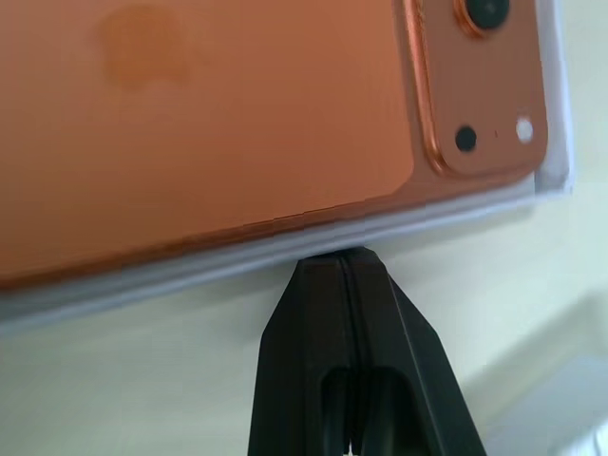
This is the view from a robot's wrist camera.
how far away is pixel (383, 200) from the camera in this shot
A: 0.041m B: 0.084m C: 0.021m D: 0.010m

B

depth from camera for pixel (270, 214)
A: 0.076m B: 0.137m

A

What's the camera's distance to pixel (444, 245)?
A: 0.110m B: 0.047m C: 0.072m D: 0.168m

A

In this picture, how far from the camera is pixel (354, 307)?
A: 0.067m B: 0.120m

A

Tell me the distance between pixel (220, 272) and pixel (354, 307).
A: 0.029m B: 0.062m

A

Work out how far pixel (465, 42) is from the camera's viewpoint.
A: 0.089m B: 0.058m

A

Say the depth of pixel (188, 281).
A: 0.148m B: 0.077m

B

